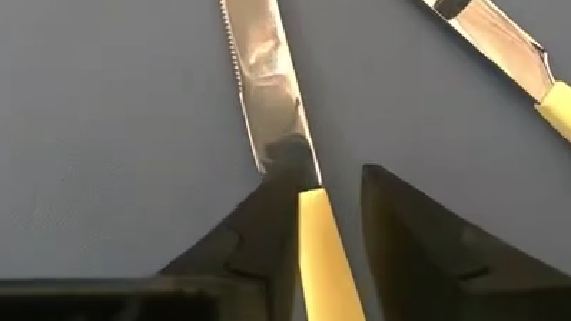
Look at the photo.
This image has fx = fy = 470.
For a straight-on approach to the yellow-handled knife seen at x=255, y=85, what lateral and vertical repositioning does the gripper need first?
Approximately 1.9 centimeters to the left and 1.8 centimeters up.

Determine the axial distance between the fingertips and the yellow-handled knife seen at x=255, y=85.
2.0 centimeters more.

